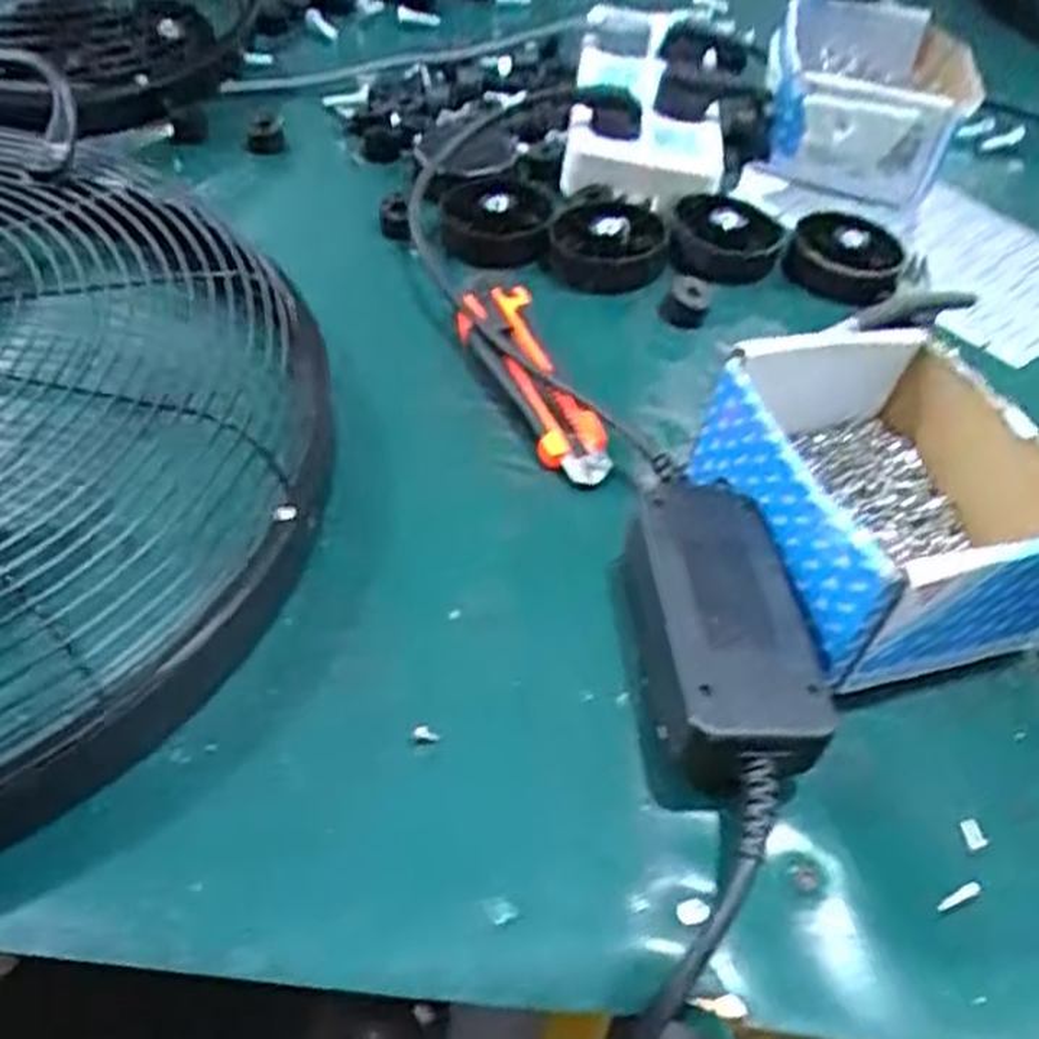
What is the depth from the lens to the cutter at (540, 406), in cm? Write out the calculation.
Opposite edges: (477, 282), (593, 488)
True span across the line of sight ≈ 11.4 cm
Apparent span = √((593 − 477)² + (488 − 282)²) = 236 px
Focal length ≈ 1010 px
Distance from the camera = focal length × true span / apparent span = 1010 × 11.4 / 236 = 48.8 cm
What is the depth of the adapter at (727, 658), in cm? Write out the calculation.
Opposite edges: (683, 478), (780, 781)
True span across the line of sight ≈ 11.8 cm
Apparent span = √((780 − 683)² + (781 − 478)²) = 318 px
Distance from the camera = focal length × true span / apparent span = 1010 × 11.8 / 318 = 37.5 cm
